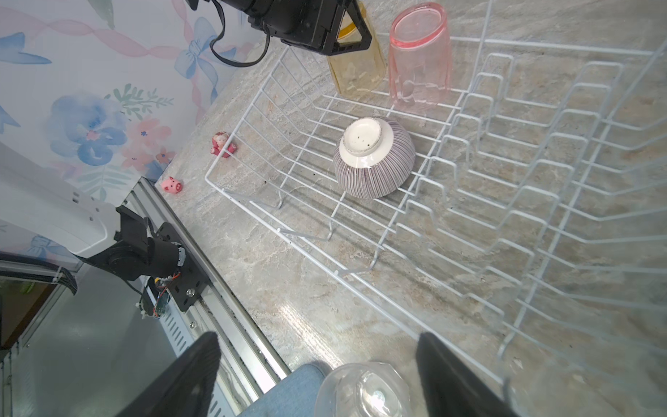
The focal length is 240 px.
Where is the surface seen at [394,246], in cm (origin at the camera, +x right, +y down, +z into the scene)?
(7.8, 4.7, 32.8)

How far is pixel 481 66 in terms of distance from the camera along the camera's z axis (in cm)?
36.8

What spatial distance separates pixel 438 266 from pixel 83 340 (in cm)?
72.3

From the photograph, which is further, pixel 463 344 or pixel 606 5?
pixel 606 5

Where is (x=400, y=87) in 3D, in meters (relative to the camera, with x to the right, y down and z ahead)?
(0.088, -0.151, 0.331)

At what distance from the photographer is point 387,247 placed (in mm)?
326

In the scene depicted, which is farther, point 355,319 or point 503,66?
point 503,66

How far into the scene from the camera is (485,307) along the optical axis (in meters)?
0.272

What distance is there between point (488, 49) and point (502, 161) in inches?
6.97

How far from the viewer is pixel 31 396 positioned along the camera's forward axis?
19.21 inches

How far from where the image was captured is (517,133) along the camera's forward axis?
0.319 m

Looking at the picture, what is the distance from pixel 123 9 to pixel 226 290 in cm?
57.2

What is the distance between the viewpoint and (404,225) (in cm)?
32.7

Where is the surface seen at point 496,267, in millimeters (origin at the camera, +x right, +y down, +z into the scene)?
(178, 61, 281)

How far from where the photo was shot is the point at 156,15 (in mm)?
508

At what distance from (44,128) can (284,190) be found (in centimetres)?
51.5

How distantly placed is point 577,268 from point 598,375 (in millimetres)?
86

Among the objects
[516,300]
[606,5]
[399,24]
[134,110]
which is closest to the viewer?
[516,300]

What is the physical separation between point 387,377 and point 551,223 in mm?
238

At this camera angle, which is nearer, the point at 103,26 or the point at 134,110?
the point at 103,26

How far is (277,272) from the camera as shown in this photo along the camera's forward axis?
0.377 m

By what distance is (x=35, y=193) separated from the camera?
0.249m

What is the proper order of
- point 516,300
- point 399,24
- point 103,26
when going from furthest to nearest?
point 103,26, point 399,24, point 516,300
